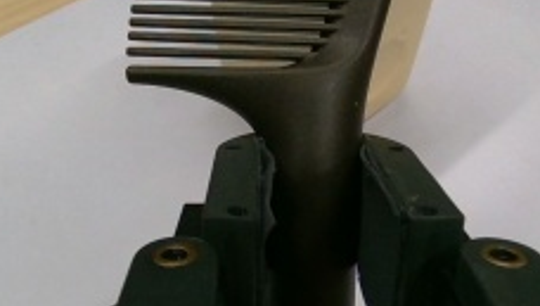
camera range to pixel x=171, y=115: 28 cm
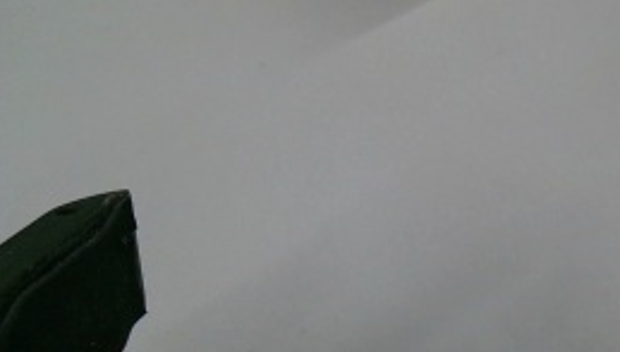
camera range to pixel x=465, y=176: 19 cm
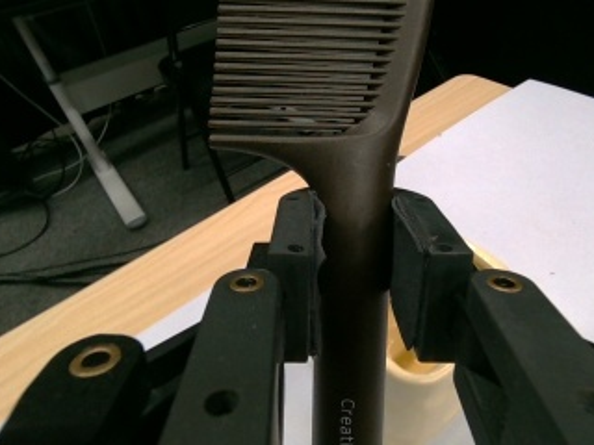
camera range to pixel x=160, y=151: 168 cm
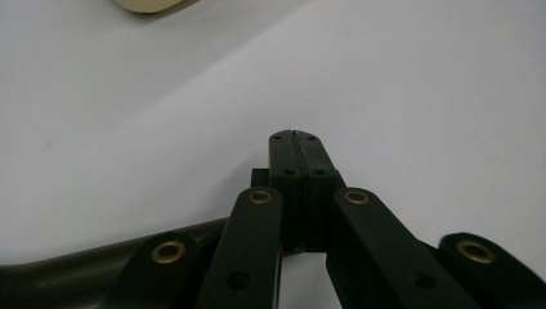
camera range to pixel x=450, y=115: 14 cm
